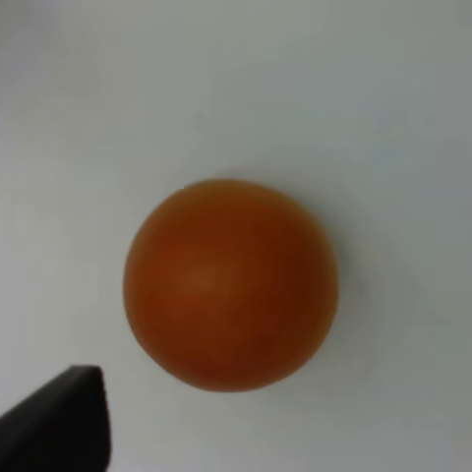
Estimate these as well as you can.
the orange side-to-side offset relative to the gripper = 2.4 cm to the left
jaw tips to the orange forward along the gripper's axis = 3.8 cm
gripper-frame vertical shift to the orange = 0.9 cm up
